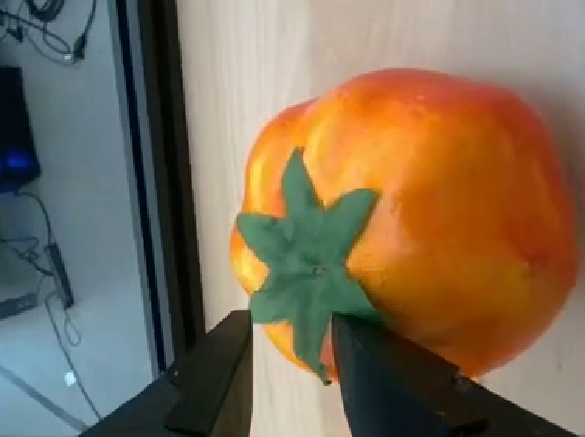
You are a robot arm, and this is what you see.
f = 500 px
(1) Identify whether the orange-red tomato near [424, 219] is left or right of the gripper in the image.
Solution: Right
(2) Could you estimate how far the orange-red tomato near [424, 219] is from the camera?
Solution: 0.096m
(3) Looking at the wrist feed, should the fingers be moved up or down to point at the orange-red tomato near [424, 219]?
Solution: Up
